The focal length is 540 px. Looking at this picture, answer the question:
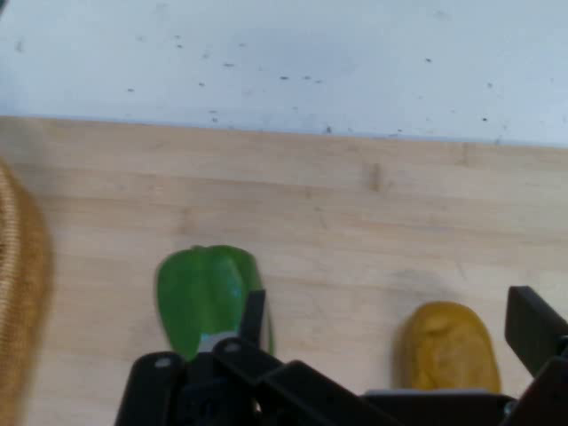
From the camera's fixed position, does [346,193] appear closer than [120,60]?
Yes

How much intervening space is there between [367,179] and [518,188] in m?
0.10

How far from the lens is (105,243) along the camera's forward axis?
0.41 meters

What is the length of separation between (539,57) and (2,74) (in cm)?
44.0

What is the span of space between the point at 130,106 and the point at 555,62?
0.33 meters

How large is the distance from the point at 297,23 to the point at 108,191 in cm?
19.6

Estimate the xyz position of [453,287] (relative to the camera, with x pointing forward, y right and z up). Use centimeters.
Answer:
(35.6, 11.1, -5.0)

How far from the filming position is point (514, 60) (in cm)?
39.1

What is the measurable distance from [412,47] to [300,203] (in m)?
0.14

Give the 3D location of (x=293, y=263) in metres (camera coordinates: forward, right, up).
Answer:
(0.379, 0.006, -0.036)

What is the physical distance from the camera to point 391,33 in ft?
1.32

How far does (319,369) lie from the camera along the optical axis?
0.35 metres

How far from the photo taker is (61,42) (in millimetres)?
459

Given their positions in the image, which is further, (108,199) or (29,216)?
(108,199)

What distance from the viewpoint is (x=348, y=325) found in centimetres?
35.7

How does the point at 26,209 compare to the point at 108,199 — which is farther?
the point at 108,199

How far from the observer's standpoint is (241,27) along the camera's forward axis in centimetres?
42.2

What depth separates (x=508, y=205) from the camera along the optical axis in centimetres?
37.1

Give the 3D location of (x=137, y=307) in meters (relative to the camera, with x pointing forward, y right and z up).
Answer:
(0.384, -0.105, -0.068)

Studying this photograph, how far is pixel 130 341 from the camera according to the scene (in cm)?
37.5

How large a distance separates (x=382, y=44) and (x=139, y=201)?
0.22 metres
